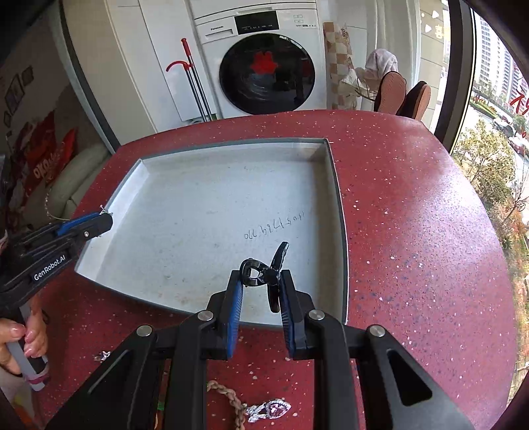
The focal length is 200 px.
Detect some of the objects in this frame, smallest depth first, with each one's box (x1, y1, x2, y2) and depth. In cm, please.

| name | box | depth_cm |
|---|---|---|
| white rectangular tray | [75, 138, 348, 325] | 22.2 |
| brown slipper | [374, 71, 406, 114] | 47.8 |

